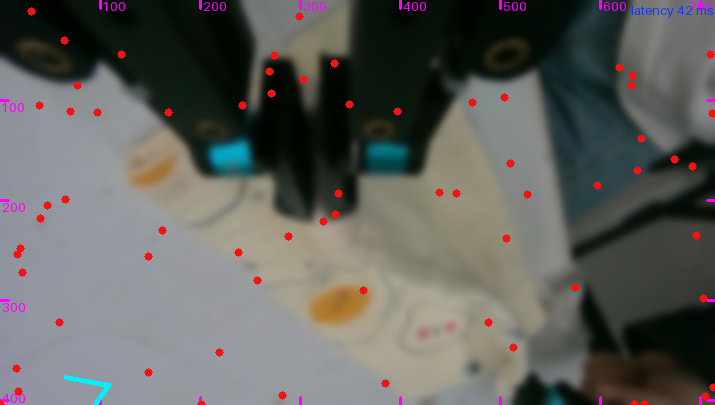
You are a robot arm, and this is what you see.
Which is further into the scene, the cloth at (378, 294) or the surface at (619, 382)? surface at (619, 382)
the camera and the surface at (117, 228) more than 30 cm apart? no
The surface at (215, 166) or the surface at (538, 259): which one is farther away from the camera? surface at (538, 259)
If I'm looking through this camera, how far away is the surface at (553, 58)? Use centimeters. 28.9
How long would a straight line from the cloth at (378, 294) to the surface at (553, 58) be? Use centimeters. 23.1
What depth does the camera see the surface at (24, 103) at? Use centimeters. 13.1
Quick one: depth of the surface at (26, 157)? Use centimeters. 14.2
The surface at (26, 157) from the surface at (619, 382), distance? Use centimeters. 41.0
